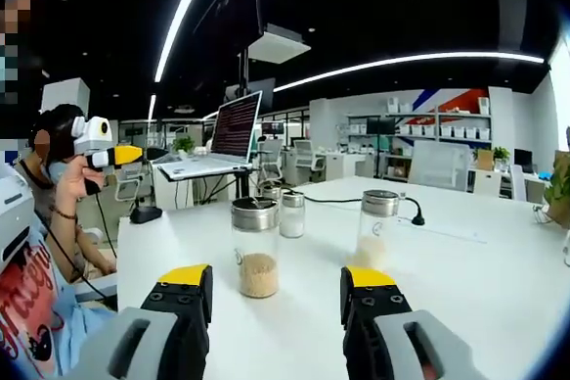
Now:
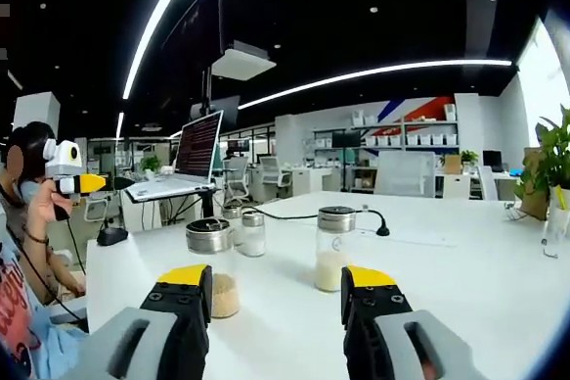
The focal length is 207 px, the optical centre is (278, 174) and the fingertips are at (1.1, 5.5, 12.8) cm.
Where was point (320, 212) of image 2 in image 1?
[364, 194]
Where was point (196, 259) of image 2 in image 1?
[238, 237]
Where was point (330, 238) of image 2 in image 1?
[372, 222]
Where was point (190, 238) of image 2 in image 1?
[235, 215]
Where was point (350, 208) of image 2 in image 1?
[394, 193]
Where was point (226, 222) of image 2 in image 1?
[273, 201]
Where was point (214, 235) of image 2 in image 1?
[261, 213]
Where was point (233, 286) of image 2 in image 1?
[274, 266]
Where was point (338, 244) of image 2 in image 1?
[379, 229]
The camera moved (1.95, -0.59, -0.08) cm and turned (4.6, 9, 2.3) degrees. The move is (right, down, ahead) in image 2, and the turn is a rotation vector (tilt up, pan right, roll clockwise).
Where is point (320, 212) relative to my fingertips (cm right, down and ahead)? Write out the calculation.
In image 1: (364, 194)
Lens distortion: too large to triangulate
Estimated depth ~ 27.7 cm
Right of the camera ~ 5.8 cm
Down from the camera ~ 5.1 cm
From the fingertips = (right, down, depth) - fingertips = (5.8, 5.1, 27.7) - (1.1, 5.5, 12.8) = (4.7, -0.4, 14.9) cm
Between the fingers? no
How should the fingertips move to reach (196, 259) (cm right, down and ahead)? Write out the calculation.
In image 1: (238, 237)
Lens distortion: too large to triangulate
Estimated depth ~ 20.3 cm
Right of the camera ~ -9.1 cm
Down from the camera ~ 9.4 cm
From the fingertips = (right, down, depth) - fingertips = (-9.1, 9.4, 20.3) - (1.1, 5.5, 12.8) = (-10.2, 3.9, 7.5) cm
Between the fingers? no
